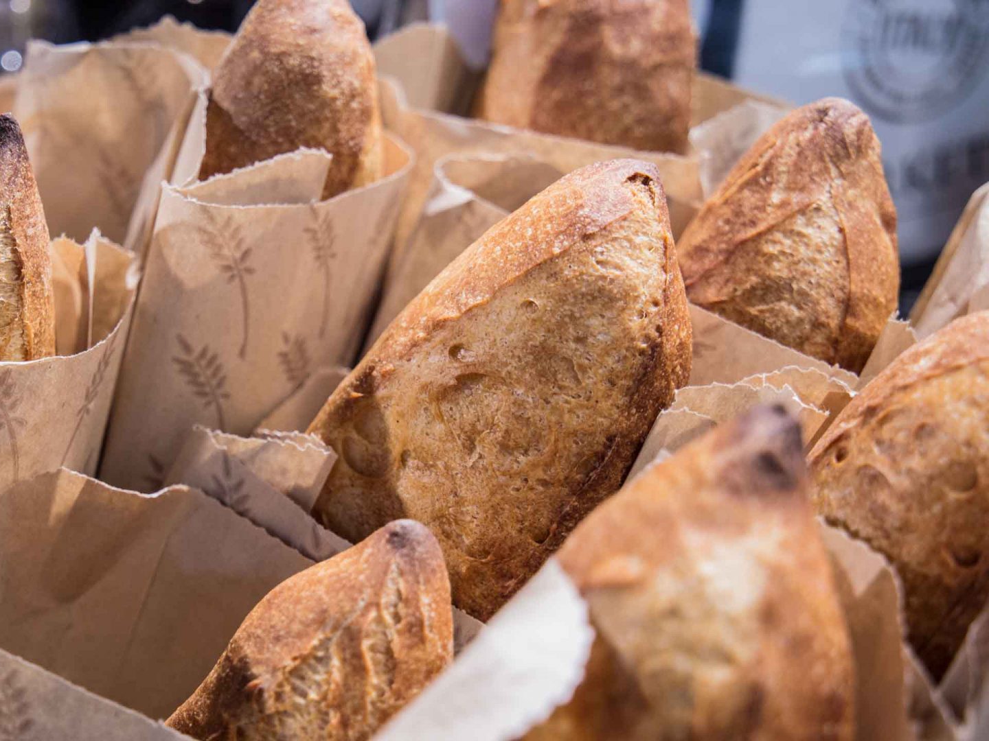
- What does the crusty bread loaf near (516, 381) measure across, in m? Leave out the unit.
= 0.076
